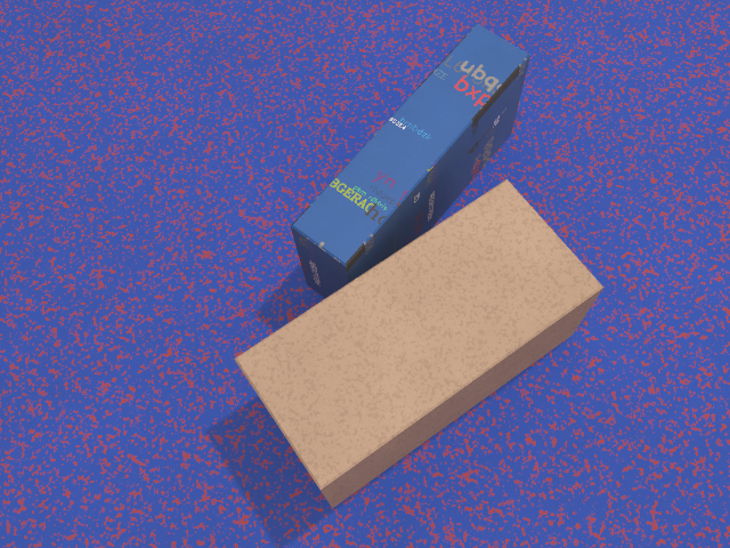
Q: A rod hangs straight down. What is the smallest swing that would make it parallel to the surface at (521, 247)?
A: 90°
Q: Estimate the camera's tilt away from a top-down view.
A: 23°
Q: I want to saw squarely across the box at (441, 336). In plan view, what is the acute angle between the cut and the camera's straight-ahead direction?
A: 35°
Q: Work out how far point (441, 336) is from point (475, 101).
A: 100 mm
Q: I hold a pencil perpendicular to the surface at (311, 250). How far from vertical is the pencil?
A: 90°
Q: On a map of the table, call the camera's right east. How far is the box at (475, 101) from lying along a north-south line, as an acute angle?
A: 44°
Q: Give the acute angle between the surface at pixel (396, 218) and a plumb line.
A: 1°
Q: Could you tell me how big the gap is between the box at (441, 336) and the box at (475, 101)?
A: 5 mm
